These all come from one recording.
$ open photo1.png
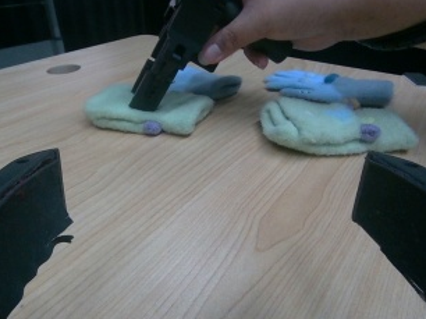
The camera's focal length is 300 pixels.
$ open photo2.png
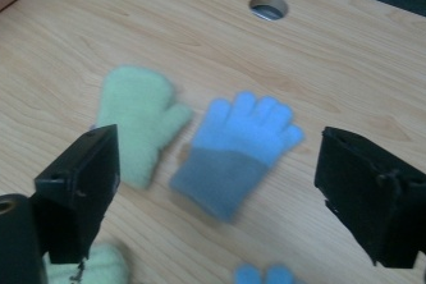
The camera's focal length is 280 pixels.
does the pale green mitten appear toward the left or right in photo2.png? Left.
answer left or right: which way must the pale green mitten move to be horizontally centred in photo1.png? Left.
